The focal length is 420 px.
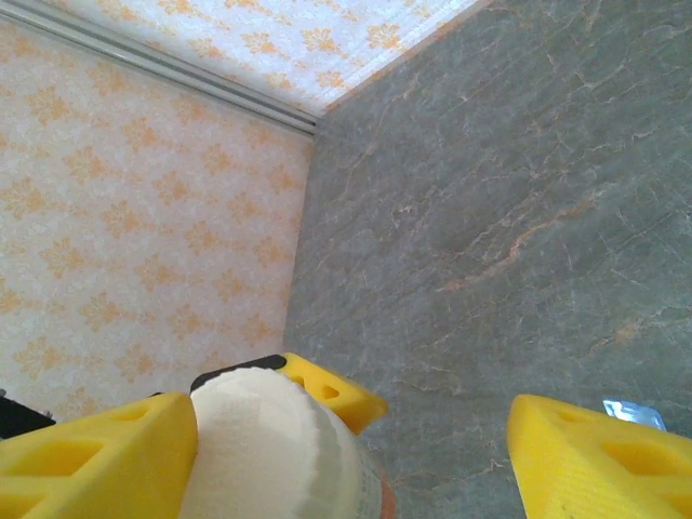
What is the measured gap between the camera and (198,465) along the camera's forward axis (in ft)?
0.307

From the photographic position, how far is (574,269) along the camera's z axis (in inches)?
12.73

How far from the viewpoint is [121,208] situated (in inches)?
25.80

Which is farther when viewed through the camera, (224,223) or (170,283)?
(224,223)

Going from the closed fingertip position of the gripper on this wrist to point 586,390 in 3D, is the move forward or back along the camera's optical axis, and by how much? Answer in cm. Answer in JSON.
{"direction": "forward", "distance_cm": 20.6}

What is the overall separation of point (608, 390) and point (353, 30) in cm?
51.4

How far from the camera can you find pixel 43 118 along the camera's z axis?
607mm

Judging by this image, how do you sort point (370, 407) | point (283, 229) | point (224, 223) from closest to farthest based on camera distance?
1. point (370, 407)
2. point (224, 223)
3. point (283, 229)

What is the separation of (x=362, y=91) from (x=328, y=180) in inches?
5.89

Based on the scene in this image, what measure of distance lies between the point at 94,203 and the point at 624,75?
0.678 metres

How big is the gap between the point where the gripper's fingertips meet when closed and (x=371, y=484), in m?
0.031

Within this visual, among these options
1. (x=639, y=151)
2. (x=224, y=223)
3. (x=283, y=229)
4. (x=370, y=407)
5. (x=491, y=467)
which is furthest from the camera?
(x=283, y=229)

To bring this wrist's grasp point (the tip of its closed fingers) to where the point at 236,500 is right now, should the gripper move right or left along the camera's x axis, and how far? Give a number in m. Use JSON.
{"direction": "left", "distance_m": 0.024}

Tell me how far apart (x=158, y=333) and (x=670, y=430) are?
654 millimetres

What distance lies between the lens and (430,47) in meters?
0.534

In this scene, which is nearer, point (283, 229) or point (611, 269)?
point (611, 269)

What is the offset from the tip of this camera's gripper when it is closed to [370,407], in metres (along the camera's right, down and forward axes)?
(0.006, 0.016, 0.049)

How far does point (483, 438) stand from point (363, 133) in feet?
1.467

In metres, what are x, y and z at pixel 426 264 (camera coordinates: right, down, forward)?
(0.083, 0.009, 0.464)

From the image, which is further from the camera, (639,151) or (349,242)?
(349,242)

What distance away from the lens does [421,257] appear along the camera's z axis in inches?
18.67

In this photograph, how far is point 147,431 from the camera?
73 millimetres

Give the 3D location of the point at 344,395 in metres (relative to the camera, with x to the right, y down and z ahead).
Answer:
(-0.002, 0.046, 0.140)

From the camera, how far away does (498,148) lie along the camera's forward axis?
40.9cm

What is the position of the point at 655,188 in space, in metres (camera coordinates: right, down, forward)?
(0.209, -0.046, 0.286)

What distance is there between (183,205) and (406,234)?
1.329 ft

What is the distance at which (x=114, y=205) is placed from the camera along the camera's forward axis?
0.650 meters
